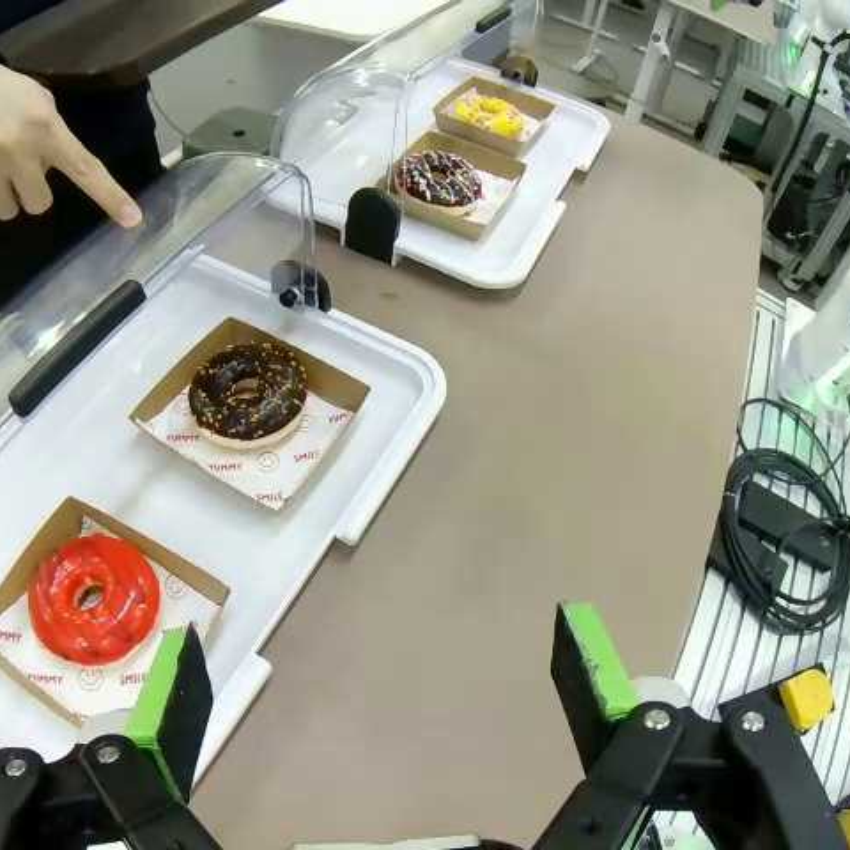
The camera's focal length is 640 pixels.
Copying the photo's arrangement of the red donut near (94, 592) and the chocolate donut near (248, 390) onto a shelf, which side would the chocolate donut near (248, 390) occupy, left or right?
right

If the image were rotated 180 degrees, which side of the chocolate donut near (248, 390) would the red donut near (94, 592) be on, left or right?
right

